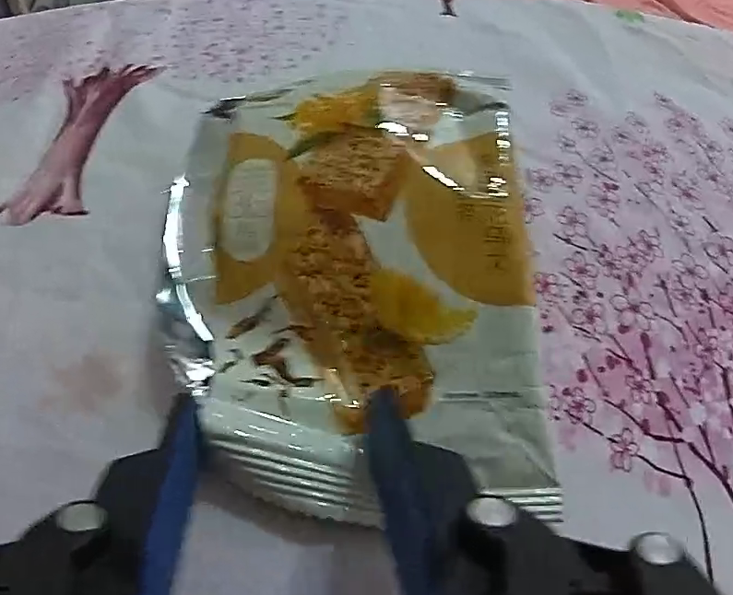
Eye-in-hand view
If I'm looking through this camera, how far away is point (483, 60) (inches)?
8.9in
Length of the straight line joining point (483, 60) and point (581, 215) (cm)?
9.4cm
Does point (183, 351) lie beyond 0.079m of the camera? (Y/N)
Y
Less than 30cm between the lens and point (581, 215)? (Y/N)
Y
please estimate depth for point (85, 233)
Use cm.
16.0cm
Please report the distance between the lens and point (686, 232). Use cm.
17.1cm
